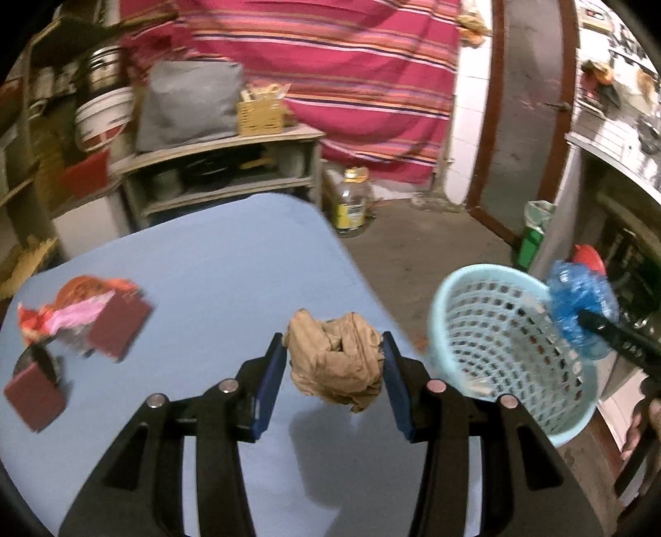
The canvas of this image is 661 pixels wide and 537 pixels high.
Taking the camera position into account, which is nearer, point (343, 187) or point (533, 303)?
point (533, 303)

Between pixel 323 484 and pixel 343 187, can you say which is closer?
pixel 323 484

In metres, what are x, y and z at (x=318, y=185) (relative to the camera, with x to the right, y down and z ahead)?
(-0.050, -0.332, 0.942)

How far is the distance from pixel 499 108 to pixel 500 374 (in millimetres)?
1571

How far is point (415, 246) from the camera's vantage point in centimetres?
125.0

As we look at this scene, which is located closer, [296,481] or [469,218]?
[296,481]

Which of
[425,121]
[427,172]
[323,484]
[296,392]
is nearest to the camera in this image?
[323,484]

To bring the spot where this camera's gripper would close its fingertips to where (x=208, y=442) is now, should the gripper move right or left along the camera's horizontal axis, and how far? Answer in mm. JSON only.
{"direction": "left", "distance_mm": 30}

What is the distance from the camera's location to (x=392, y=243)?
126.4cm

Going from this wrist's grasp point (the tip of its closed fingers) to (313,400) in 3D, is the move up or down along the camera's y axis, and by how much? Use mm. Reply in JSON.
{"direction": "down", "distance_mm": 68}

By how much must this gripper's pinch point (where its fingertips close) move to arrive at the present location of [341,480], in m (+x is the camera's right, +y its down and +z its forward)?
(0.008, 0.112, 0.003)

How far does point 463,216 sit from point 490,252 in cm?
42.1

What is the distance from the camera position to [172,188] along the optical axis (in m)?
0.819

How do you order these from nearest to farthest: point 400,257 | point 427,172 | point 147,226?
point 147,226, point 400,257, point 427,172

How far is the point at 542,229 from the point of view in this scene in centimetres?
74.5

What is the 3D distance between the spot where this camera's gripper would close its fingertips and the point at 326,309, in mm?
131

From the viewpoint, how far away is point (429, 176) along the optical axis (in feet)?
5.126

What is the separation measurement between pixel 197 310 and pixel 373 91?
1.340 meters

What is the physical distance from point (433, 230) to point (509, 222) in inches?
21.64

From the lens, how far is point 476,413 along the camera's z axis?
62 mm

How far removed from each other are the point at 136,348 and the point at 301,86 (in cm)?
123.3

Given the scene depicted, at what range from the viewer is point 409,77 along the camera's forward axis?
1.064 meters

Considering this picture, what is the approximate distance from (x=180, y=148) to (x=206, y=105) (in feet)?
0.589

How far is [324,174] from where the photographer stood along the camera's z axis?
4.002 ft

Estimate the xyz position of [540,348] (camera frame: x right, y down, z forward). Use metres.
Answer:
(0.317, 0.116, 0.276)

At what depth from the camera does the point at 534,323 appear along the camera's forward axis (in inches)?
11.28

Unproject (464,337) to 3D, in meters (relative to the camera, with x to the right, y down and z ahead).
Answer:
(0.217, 0.107, 0.363)
